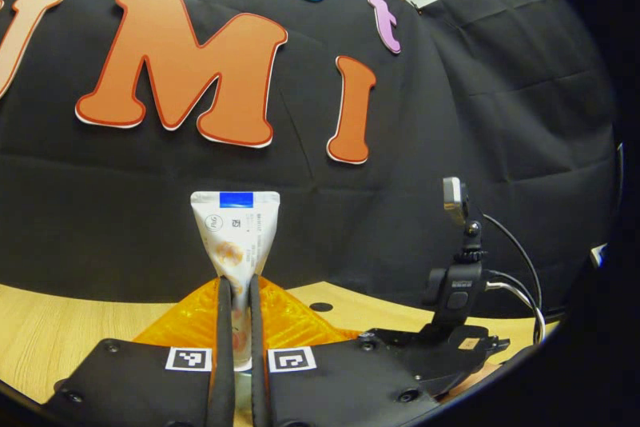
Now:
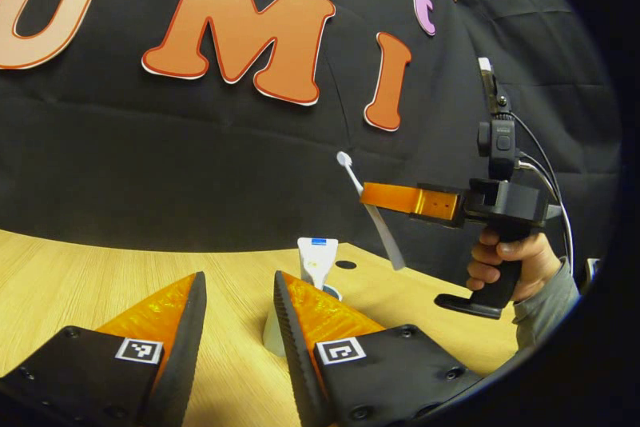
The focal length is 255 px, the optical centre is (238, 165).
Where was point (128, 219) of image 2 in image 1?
[78, 273]
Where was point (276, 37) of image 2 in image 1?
[220, 72]
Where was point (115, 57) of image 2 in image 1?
[52, 104]
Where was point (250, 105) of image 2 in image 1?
[197, 151]
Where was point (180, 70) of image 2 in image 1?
[115, 118]
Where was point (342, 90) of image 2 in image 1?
[299, 126]
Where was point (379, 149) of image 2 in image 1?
[347, 183]
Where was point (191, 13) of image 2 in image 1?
[126, 53]
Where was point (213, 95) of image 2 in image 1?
[155, 143]
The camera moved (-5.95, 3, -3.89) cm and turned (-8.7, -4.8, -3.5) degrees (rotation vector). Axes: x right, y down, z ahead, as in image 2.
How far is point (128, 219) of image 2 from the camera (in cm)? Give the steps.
In image 1: (78, 273)
Lens distortion: too large to triangulate
Depth ≈ 46.6 cm
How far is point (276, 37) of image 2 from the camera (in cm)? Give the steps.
In image 1: (220, 72)
Lens distortion: too large to triangulate
Depth ≈ 45.9 cm
